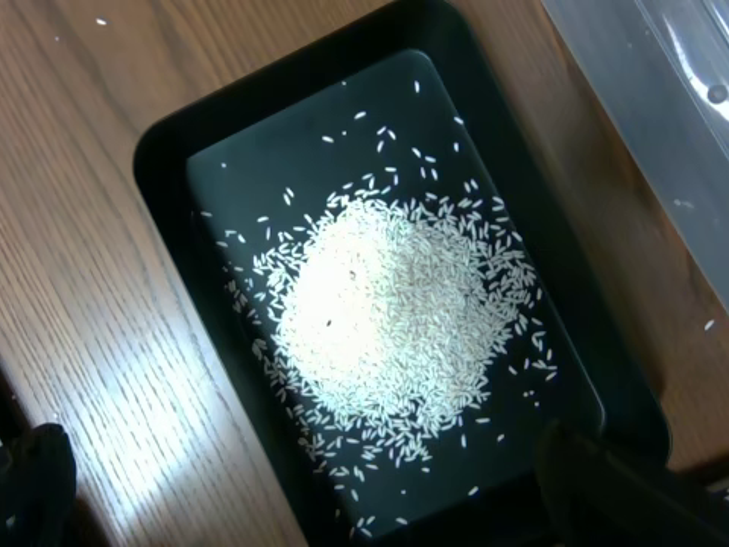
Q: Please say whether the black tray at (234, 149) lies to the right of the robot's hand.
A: no
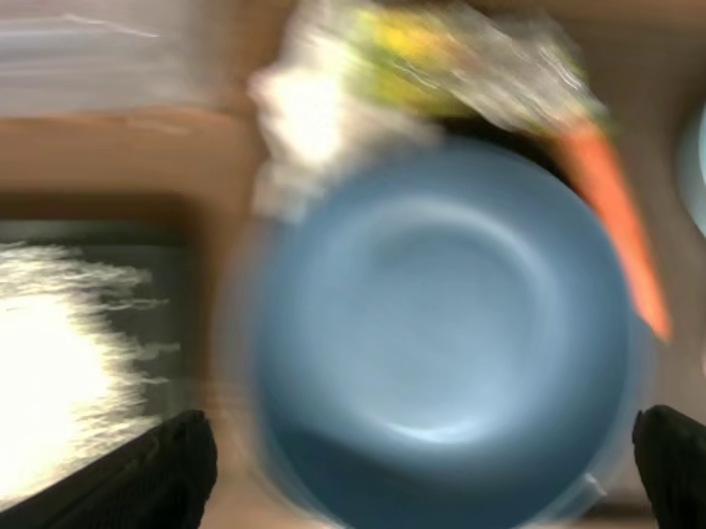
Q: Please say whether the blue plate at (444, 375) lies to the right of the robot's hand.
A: yes
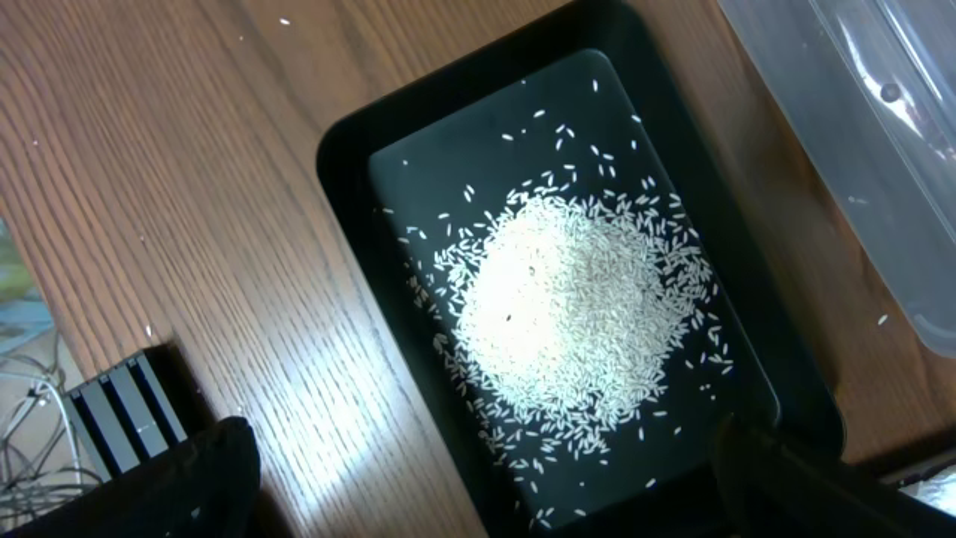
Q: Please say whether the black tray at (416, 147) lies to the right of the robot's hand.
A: no
